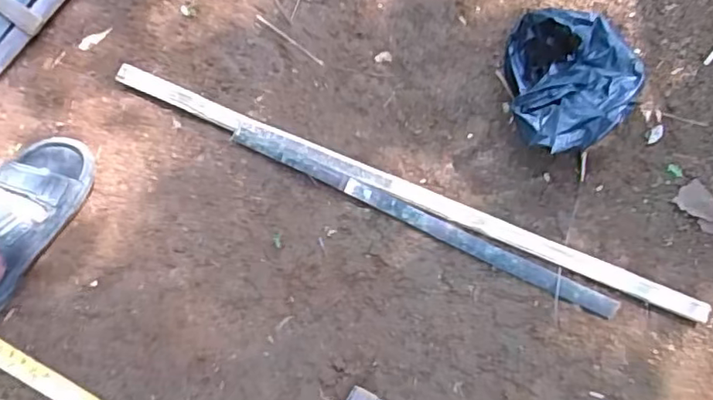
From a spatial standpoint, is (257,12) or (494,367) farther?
(257,12)

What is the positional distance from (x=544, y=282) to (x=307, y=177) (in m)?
0.367

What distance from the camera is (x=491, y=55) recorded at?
0.890 meters

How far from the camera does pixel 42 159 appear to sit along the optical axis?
0.851 meters

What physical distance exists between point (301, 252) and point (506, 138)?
1.128ft

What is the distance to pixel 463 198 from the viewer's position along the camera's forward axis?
0.842m

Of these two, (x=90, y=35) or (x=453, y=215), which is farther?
(x=90, y=35)

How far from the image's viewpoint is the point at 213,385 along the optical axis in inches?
32.60

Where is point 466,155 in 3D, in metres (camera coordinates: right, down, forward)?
(0.162, -0.065, 0.863)

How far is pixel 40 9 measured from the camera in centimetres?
89.8

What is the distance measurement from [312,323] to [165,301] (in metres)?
0.213

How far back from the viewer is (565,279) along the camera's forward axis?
811mm

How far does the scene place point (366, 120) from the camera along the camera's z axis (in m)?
0.882

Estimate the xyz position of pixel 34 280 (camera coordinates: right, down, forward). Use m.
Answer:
(-0.464, 0.116, 0.847)

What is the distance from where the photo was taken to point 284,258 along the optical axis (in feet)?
2.802

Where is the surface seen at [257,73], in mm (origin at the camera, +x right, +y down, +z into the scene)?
(-154, -196, 914)

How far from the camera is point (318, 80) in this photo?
890 millimetres

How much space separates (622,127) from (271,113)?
51.8 centimetres

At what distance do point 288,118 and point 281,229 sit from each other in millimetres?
170

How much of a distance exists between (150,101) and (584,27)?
0.639 meters
